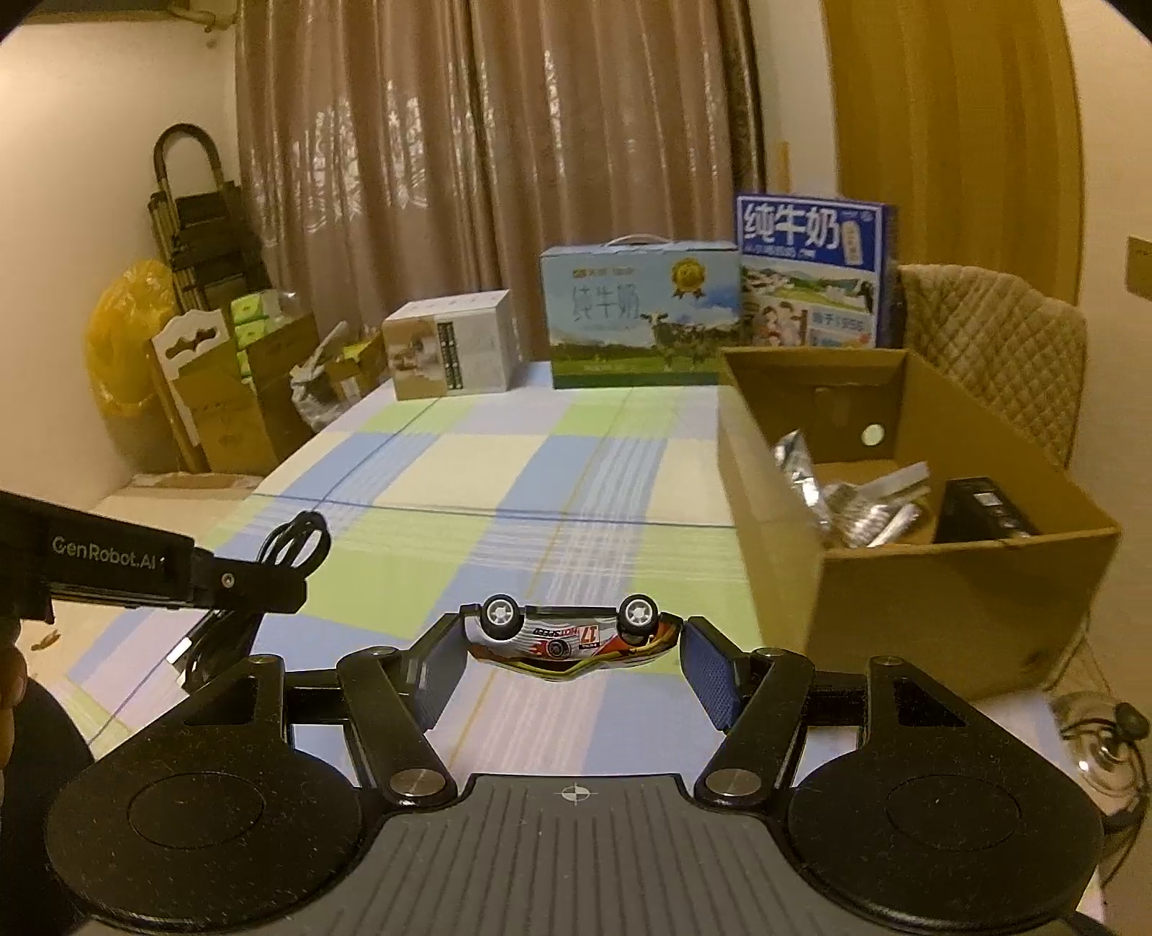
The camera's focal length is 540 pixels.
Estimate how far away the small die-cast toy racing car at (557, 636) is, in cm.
13.5
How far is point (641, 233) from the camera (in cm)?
147.9
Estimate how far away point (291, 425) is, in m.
1.304
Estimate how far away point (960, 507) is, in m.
0.321
